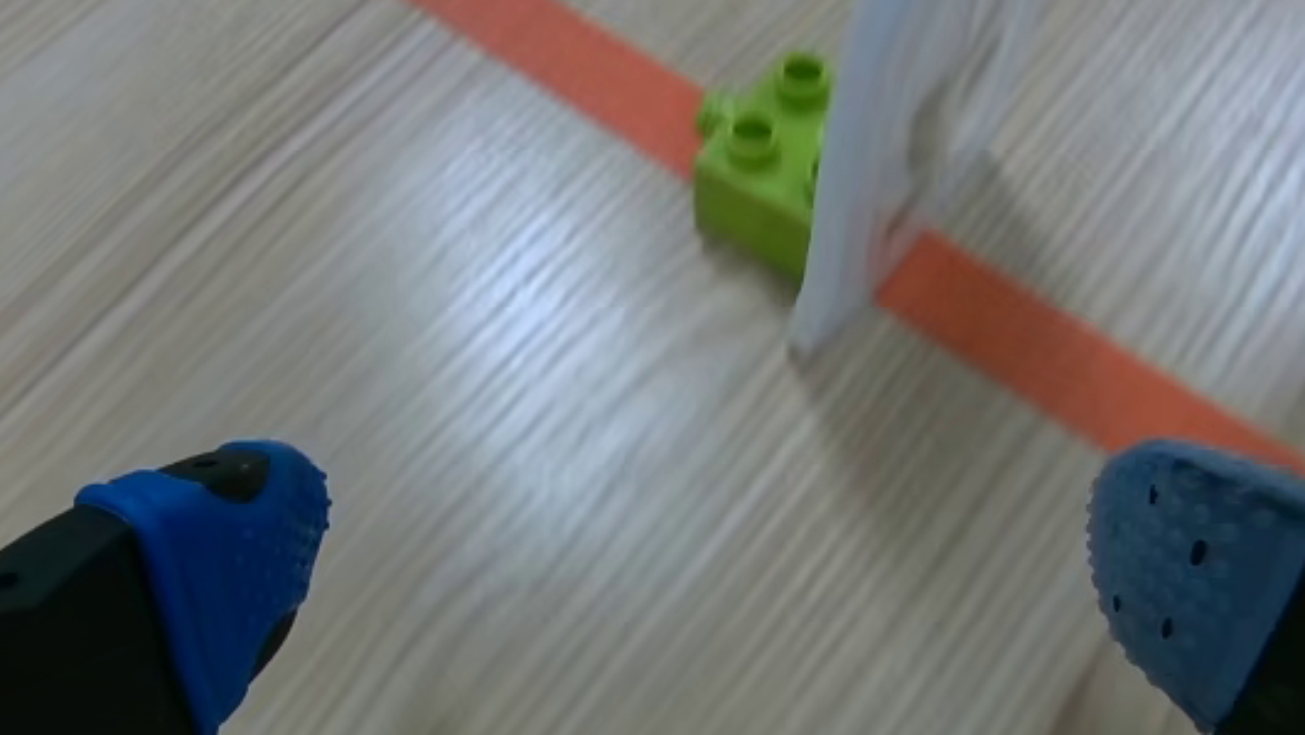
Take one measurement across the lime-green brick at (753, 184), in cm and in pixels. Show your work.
Physical size ≈ 3.1 cm
Edges: (744, 249), (770, 74)
Size in pixels = √((770 - 744)² + (249 - 74)²) = 177 px
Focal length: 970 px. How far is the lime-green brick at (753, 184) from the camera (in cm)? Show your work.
Depth = focal length × physical size / size in pixels = 970 × 3.1 / 177 = 17.0 cm
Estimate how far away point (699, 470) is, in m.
0.169
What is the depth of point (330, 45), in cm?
20.3
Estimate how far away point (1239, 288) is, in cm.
17.2
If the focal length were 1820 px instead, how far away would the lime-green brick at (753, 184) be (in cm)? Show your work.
Depth = focal length × physical size / size in pixels = 1820 × 3.1 / 177 = 31.9 cm
